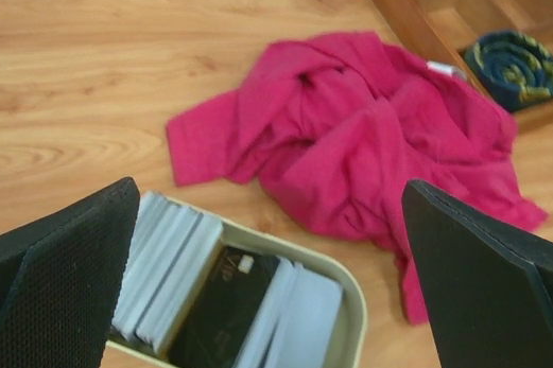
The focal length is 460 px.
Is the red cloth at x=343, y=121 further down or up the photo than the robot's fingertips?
up
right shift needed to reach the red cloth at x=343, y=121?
yes
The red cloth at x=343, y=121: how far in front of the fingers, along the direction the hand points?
14.9 centimeters
